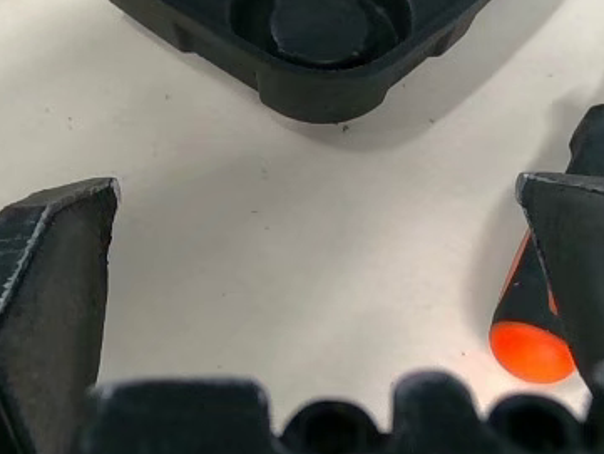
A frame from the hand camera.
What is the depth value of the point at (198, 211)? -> about 198 millimeters
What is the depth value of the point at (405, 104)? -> about 224 millimeters
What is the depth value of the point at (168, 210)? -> about 197 millimeters
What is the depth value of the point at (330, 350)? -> about 182 millimeters
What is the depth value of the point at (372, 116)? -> about 220 millimeters
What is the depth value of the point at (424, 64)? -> about 233 millimeters
